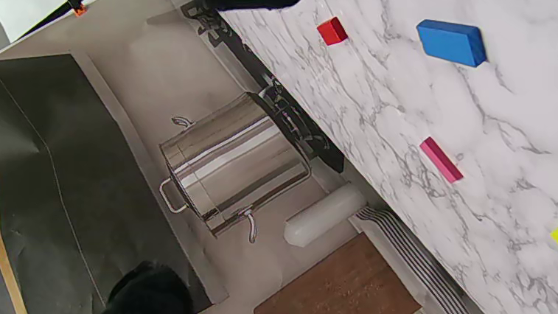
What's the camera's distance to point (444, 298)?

Depth: 0.616 m.

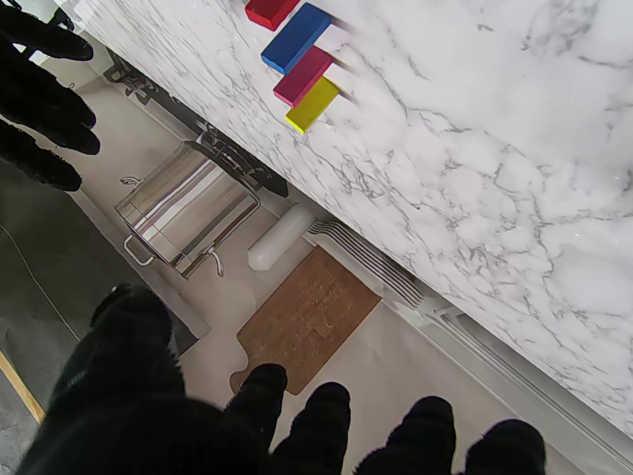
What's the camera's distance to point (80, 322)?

Depth: 0.707 m.

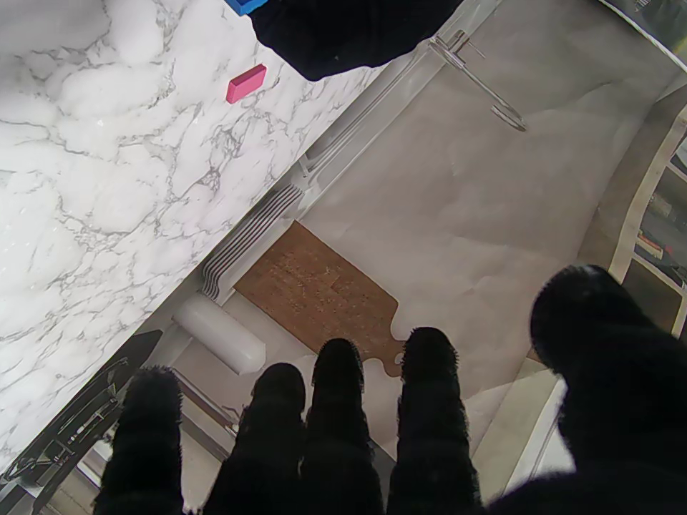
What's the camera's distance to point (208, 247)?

Depth: 0.592 m.

